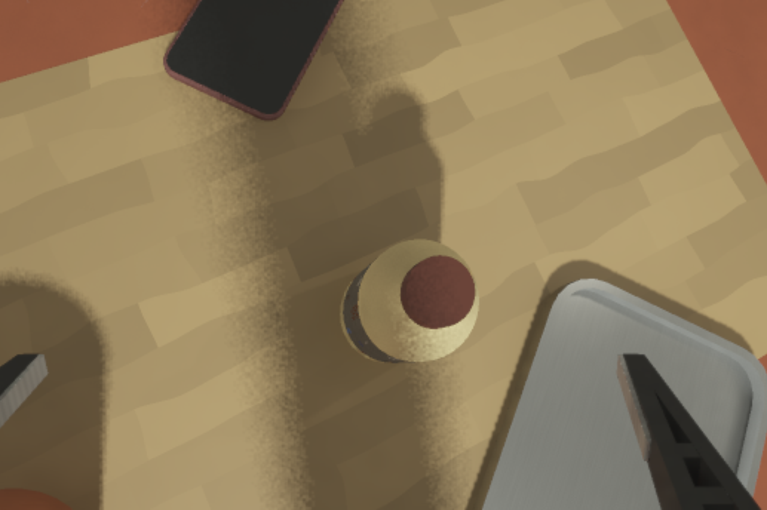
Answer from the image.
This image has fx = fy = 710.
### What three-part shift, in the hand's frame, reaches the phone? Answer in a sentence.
The gripper-frame move from the fingertips to the phone is 94 millimetres to the left, 24 millimetres up and 328 millimetres forward.

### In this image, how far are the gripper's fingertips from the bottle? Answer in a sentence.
The distance separating the bottle from the fingertips is 159 millimetres.

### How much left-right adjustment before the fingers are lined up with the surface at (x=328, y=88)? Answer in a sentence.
The lateral shift required before the jaws line up with the surface at (x=328, y=88) is 59 millimetres to the left.

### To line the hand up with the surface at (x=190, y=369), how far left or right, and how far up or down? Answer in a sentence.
To line the gripper up with the surface at (x=190, y=369), it should move 119 millimetres to the left and 150 millimetres down.

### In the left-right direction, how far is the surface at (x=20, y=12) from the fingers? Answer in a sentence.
Compared with the fingertips, the surface at (x=20, y=12) sits off to the side by 227 millimetres to the left.

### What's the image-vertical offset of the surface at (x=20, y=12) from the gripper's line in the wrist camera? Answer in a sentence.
The vertical component of the surface at (x=20, y=12)'s offset from the gripper axis, in the wrist image, is 23 millimetres up.

